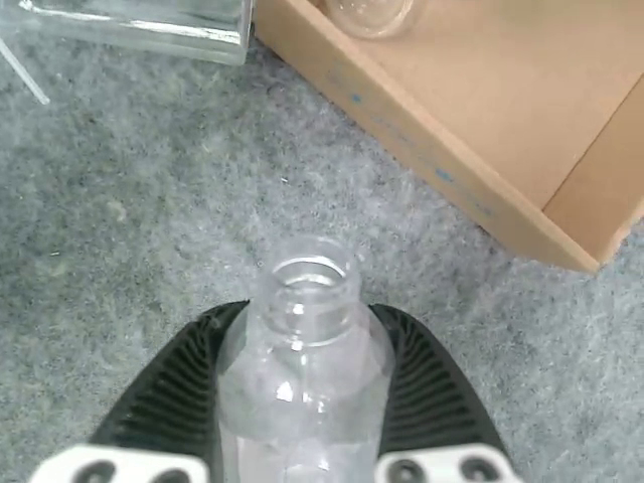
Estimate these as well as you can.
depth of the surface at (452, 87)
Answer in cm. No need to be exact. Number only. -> 21
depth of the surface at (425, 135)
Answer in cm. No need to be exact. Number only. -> 16
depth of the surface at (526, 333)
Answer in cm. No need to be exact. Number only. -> 23
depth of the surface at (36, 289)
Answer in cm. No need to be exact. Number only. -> 18
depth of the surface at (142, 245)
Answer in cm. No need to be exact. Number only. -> 19
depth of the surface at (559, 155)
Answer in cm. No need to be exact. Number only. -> 22
